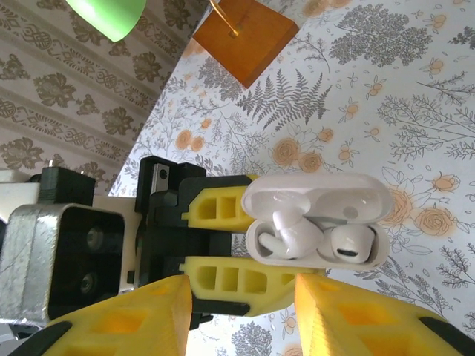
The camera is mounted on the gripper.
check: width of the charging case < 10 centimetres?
Yes.
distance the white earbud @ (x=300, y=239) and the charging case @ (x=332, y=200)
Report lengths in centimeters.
Approximately 2.0 centimetres.
